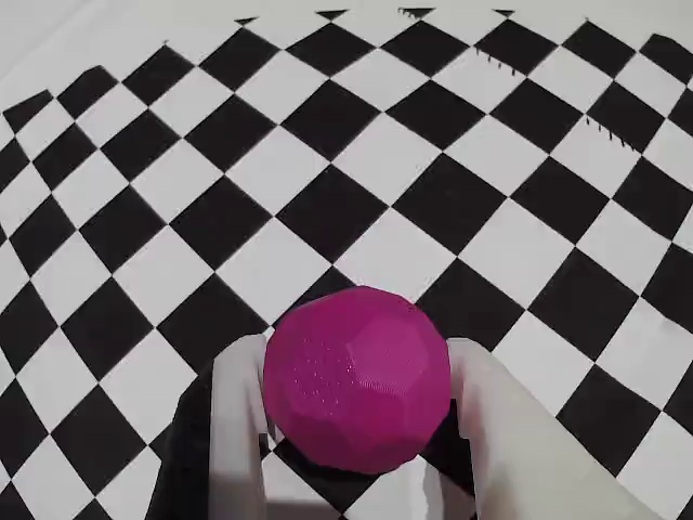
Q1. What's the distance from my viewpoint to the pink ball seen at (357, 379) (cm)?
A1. I'd say 9.7cm.

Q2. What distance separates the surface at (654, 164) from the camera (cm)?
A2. Roughly 14.7cm.

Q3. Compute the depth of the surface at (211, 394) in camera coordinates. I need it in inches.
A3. The surface at (211, 394) sits about 3.8in away.

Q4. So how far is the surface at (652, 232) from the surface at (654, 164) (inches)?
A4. Approximately 0.9in.

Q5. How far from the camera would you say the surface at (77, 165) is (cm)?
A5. I'd estimate 15.3cm.

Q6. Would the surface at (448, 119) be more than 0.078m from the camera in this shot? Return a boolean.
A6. true

